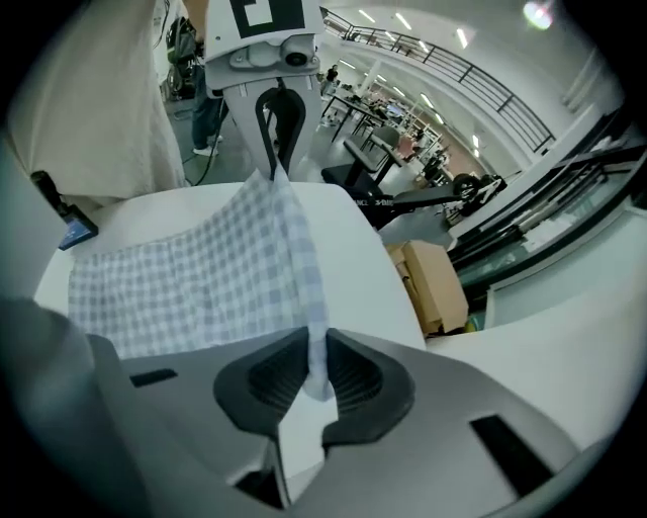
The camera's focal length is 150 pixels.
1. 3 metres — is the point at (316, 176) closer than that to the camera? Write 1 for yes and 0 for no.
1
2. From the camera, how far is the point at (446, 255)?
0.47 metres
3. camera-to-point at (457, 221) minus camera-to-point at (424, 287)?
2.33 metres
